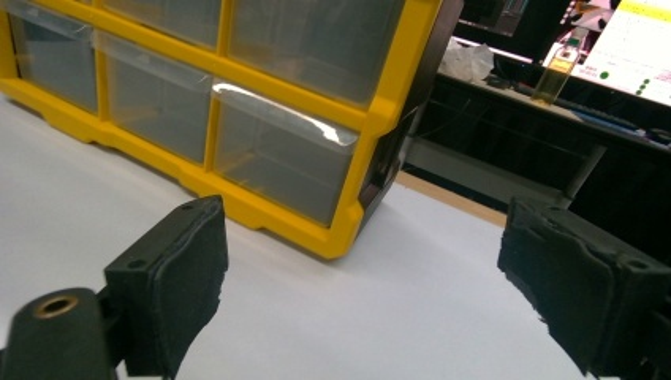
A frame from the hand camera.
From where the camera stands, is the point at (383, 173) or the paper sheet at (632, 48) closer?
point at (383, 173)
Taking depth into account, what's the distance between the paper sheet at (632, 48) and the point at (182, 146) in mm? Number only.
1592
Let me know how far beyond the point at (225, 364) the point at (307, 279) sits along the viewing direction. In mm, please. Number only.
70
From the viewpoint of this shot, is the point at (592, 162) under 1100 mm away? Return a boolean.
False
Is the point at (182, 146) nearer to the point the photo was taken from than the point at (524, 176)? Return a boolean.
True
